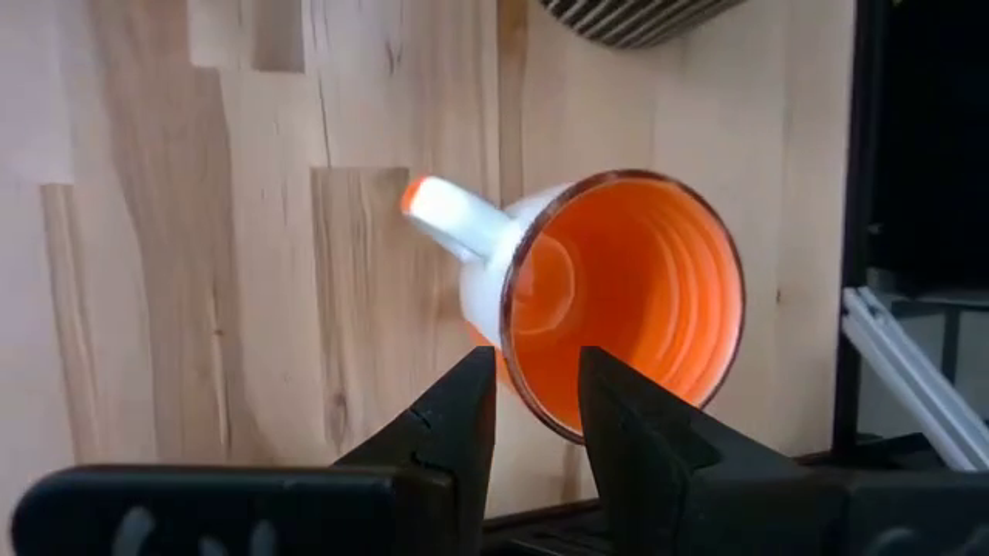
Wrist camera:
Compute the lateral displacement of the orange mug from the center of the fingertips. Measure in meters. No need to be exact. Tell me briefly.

Just about 0.02 meters right.

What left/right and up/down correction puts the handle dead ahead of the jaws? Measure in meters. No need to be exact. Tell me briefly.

Approximately 0.03 meters left and 0.02 meters up.

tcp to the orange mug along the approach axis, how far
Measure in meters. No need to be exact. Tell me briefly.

0.13 meters from the fingertips.

